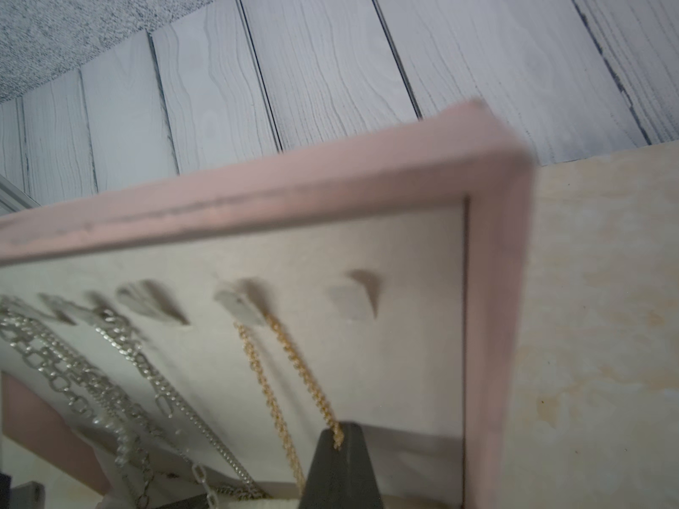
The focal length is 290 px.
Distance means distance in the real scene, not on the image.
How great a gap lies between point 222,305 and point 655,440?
0.269 metres

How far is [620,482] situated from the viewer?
16.8 centimetres

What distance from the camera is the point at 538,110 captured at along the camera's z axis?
299 millimetres

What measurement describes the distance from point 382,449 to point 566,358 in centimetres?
20.3

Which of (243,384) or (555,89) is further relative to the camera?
(555,89)

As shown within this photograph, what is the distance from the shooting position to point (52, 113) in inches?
16.37

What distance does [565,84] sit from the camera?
0.935ft

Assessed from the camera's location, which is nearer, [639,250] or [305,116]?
[639,250]

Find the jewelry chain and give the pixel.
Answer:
[301,366]

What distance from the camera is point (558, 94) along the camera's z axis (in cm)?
28.9

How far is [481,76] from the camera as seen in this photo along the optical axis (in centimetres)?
29.4

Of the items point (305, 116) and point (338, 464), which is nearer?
point (338, 464)

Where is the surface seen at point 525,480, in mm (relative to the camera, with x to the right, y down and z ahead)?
(122, 138, 180)

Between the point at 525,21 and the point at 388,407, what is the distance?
1.095 ft

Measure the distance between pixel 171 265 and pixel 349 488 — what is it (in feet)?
0.208

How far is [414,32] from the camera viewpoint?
28.8cm

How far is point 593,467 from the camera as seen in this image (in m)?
0.175

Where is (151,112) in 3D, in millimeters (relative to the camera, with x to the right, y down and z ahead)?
(-253, -177, 388)
